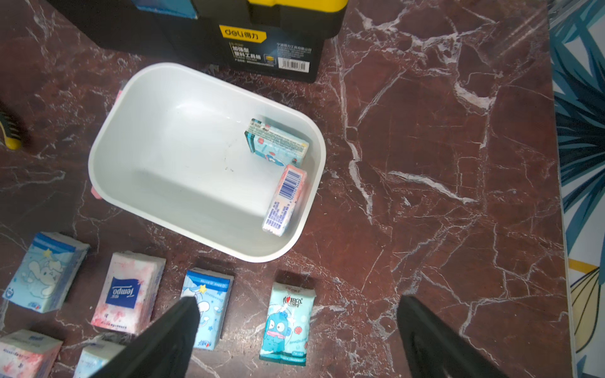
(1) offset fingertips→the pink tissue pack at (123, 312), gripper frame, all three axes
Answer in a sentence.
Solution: In gripper coordinates, the offset from the fingertips to the pink tissue pack at (123, 312) is 198mm left, 138mm down and 90mm forward.
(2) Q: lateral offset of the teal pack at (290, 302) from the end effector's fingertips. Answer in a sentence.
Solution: Centering the tool tip on the teal pack at (290, 302) calls for a sideways translation of 9mm left.
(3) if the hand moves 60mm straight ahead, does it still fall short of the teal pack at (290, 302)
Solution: Yes.
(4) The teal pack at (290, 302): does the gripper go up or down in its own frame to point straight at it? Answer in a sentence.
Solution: In the gripper's frame, the vertical direction toward the teal pack at (290, 302) is down.
